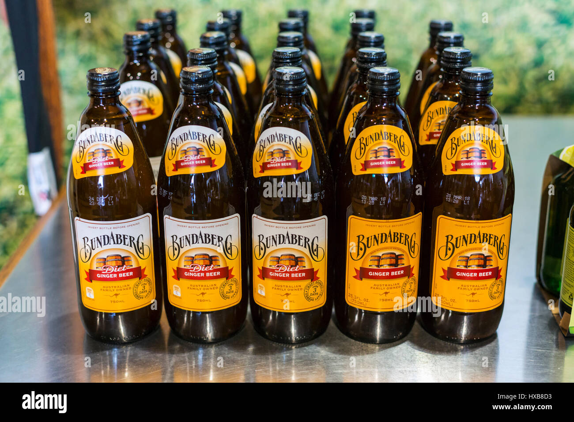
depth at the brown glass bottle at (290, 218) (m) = 0.895
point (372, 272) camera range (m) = 0.905
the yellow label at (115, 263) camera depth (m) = 0.902
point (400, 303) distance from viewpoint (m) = 0.919
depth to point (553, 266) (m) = 1.027
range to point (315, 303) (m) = 0.925
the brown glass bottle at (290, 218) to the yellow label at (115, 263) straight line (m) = 0.179
